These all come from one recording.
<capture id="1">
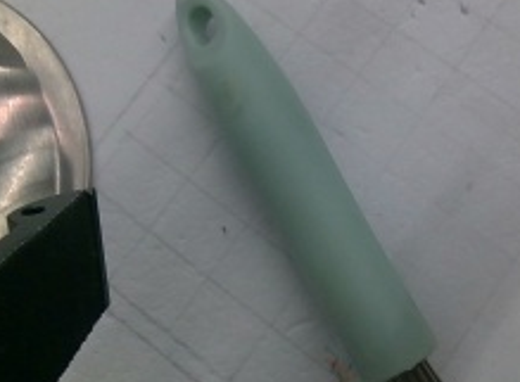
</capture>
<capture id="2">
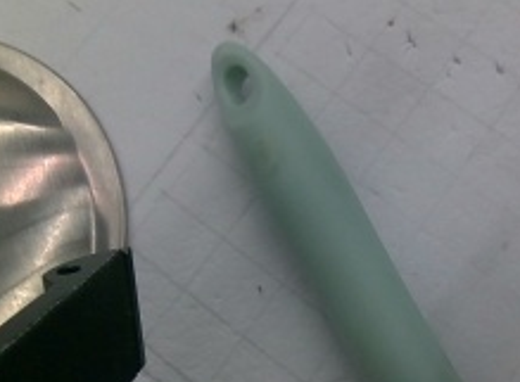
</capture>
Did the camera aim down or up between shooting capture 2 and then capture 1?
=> Down.
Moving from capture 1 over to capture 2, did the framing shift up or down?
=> Up.
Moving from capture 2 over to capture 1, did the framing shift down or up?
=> Down.
